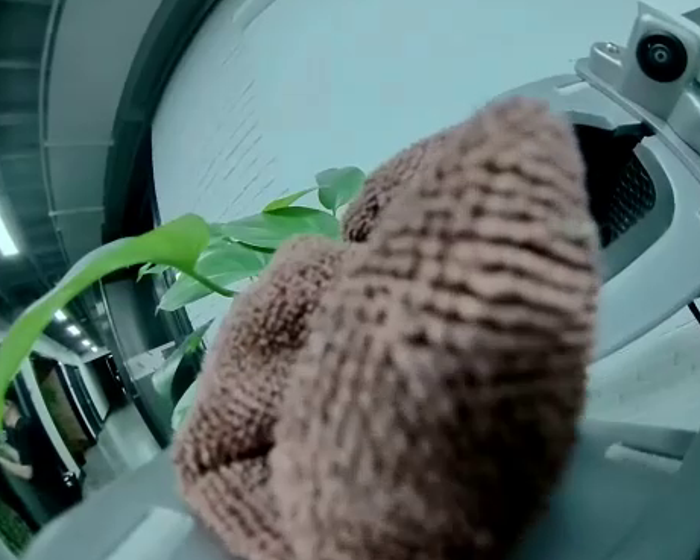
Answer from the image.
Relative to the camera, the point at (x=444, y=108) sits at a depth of 41.9 cm.
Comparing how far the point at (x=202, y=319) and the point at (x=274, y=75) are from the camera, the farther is the point at (x=202, y=319).
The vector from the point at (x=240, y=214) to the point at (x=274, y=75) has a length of 54.6 cm.
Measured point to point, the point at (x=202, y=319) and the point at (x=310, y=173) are 120.9 cm apart.
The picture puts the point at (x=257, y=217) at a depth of 28.0 cm.
